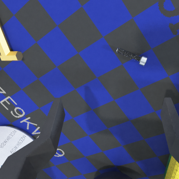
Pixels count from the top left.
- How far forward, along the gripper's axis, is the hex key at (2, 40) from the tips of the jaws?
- Looks like 5.1 centimetres.
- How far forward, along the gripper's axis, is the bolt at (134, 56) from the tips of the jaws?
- Looks like 2.8 centimetres.
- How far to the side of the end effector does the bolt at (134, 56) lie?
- Just about 1.5 centimetres to the right.
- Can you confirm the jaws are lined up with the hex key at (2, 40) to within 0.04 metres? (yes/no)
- no
